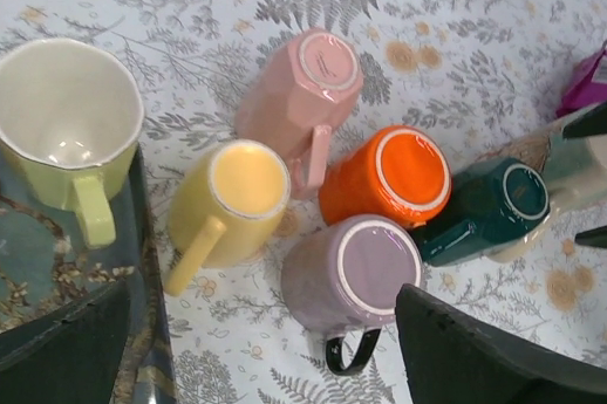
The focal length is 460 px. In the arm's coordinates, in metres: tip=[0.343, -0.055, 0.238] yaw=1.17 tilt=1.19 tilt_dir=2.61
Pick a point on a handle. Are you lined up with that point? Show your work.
Handle: pixel (212, 230)
Spot straight below the gripper: (170, 339)
Gap right in the image ≈ 0.011 m
Gap up in the image ≈ 0.063 m
Image right, in the arm's axes = (cos(yaw), sin(yaw)) = (cos(1.17), sin(1.17)) = (0.390, 0.921)
Image up, in the arm's axes = (-sin(yaw), cos(yaw)) = (-0.921, 0.390)
Move = gap right · image right + gap up · image up = 0.011 · (0.390, 0.921) + 0.063 · (-0.921, 0.390) = (-0.054, 0.035) m
Target = tip + move = (0.343, -0.055) + (-0.054, 0.035) = (0.289, -0.020) m
Distance to move = √((-0.054)² + 0.035²) = 0.064 m
Lined up (within 0.02 m)? 0.064 ≥ 0.02, so no
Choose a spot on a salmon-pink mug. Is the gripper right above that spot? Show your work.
Salmon-pink mug: pixel (304, 95)
Spot straight below the gripper: (170, 339)
Gap right in the image ≈ 0.069 m
Gap up in the image ≈ 0.166 m
Image right, in the arm's axes = (cos(yaw), sin(yaw)) = (cos(1.17), sin(1.17)) = (0.390, 0.921)
Image up, in the arm's axes = (-sin(yaw), cos(yaw)) = (-0.921, 0.390)
Move = gap right · image right + gap up · image up = 0.069 · (0.390, 0.921) + 0.166 · (-0.921, 0.390) = (-0.126, 0.128) m
Target = tip + move = (0.343, -0.055) + (-0.126, 0.128) = (0.217, 0.073) m
Distance to move = √((-0.126)² + 0.128²) = 0.180 m
Lined up (within 0.02 m)? 0.180 ≥ 0.02, so no
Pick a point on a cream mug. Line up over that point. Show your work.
Cream mug: pixel (65, 107)
Spot straight below the gripper: (170, 339)
Gap right in the image ≈ -0.090 m
Gap up in the image ≈ 0.142 m
Image right, in the arm's axes = (cos(yaw), sin(yaw)) = (cos(1.17), sin(1.17)) = (0.390, 0.921)
Image up, in the arm's axes = (-sin(yaw), cos(yaw)) = (-0.921, 0.390)
Move = gap right · image right + gap up · image up = -0.090 · (0.390, 0.921) + 0.142 · (-0.921, 0.390) = (-0.166, -0.028) m
Target = tip + move = (0.343, -0.055) + (-0.166, -0.028) = (0.177, -0.083) m
Distance to move = √((-0.166)² + (-0.028)²) = 0.168 m
Lined up already (within 0.02 m)? 0.168 ≥ 0.02, so no
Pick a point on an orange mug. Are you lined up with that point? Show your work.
Orange mug: pixel (395, 178)
Spot straight below the gripper: (170, 339)
Gap right in the image ≈ 0.156 m
Gap up in the image ≈ 0.125 m
Image right, in the arm's axes = (cos(yaw), sin(yaw)) = (cos(1.17), sin(1.17)) = (0.390, 0.921)
Image up, in the arm's axes = (-sin(yaw), cos(yaw)) = (-0.921, 0.390)
Move = gap right · image right + gap up · image up = 0.156 · (0.390, 0.921) + 0.125 · (-0.921, 0.390) = (-0.054, 0.192) m
Target = tip + move = (0.343, -0.055) + (-0.054, 0.192) = (0.289, 0.137) m
Distance to move = √((-0.054)² + 0.192²) = 0.199 m
Lined up (within 0.02 m)? 0.199 ≥ 0.02, so no
